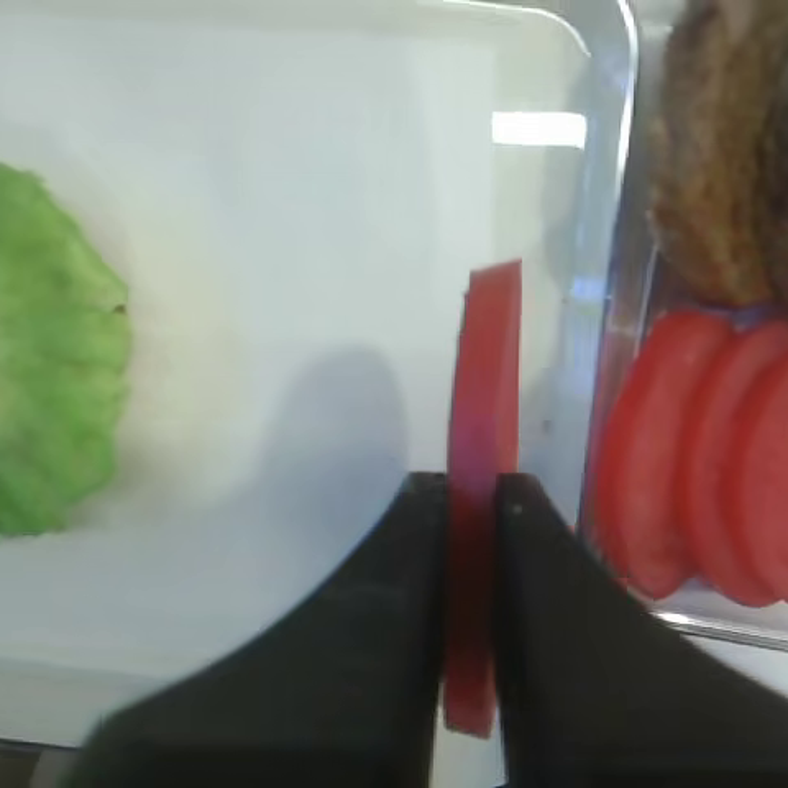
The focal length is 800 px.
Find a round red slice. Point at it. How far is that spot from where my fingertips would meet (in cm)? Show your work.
Where the fingertips would meet: pixel (471, 533), depth ≈ 12.2 cm
Round red slice: pixel (485, 396), depth ≈ 11.6 cm
Forward = object depth - fingertip depth = 11.6 - 12.2 = -0.6 cm
Right of the fingertips ≈ 0.2 cm
Down from the fingertips ≈ -2.1 cm
Distance = √(forward² + right² + down²) = √((-0.6)² + 0.2² + (-2.1)²) = 2.2 cm
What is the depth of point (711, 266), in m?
0.205
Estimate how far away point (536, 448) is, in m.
0.261
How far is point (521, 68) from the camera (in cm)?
25.0
